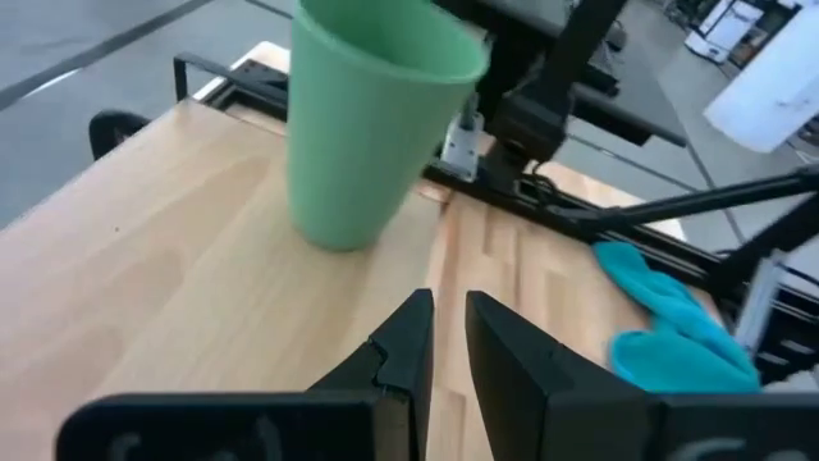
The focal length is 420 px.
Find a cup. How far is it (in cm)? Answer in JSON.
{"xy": [365, 128], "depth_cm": 16.9}
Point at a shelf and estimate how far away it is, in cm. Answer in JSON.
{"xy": [168, 256], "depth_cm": 20.5}
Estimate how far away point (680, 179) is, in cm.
263.4
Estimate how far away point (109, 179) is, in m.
0.222
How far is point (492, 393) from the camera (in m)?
0.083
